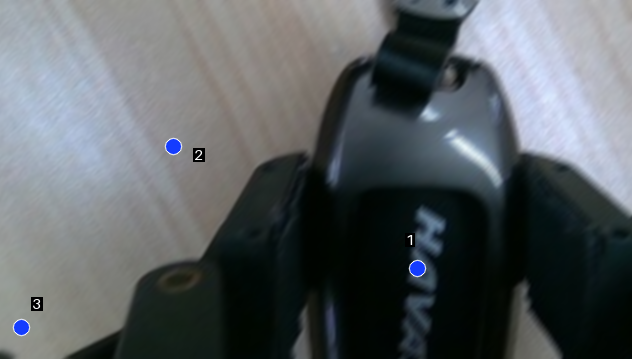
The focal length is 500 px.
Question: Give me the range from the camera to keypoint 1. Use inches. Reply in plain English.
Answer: By my estimate, keypoint 1 is 3.2 inches from the camera.

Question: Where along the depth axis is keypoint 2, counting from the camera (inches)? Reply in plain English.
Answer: The distance from the camera to keypoint 2 is 4.5 inches.

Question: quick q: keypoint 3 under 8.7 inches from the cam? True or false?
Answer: True

